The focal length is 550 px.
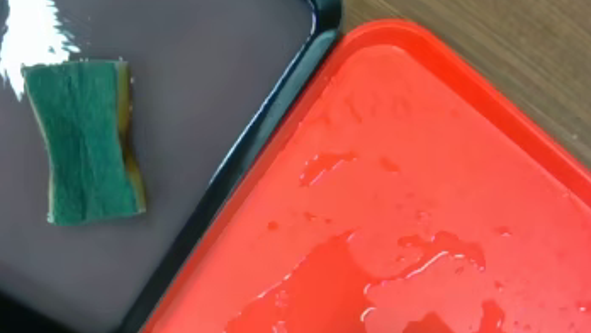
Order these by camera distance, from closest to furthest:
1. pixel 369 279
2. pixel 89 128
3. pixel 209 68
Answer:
1. pixel 89 128
2. pixel 209 68
3. pixel 369 279

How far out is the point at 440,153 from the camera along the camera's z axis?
0.379 m

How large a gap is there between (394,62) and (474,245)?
0.463ft

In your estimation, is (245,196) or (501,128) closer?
(245,196)

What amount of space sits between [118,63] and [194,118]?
0.188 feet

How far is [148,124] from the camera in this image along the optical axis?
1.102ft

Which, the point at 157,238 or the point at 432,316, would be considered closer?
the point at 157,238

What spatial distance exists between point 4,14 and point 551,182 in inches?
14.74

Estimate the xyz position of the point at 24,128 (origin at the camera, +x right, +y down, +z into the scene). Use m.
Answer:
(-0.160, -0.023, 0.321)

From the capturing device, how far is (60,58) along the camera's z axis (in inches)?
12.66

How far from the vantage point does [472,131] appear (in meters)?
0.382

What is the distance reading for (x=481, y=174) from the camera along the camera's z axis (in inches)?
15.22

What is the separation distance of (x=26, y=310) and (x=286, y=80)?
0.698 ft

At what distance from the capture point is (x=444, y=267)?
388 mm

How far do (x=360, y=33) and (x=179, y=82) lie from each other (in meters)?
0.116

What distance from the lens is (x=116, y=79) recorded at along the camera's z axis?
1.001 feet

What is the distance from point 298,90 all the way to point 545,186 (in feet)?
0.640

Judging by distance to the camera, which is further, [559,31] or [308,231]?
[559,31]

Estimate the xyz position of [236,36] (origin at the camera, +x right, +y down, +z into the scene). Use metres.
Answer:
(-0.036, -0.080, 0.342)

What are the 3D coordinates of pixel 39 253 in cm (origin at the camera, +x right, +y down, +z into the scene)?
(-15.5, 5.3, 32.8)

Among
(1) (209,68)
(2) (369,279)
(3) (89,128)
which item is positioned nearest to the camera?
(3) (89,128)

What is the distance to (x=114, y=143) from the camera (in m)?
0.308

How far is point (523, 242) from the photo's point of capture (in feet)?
1.309
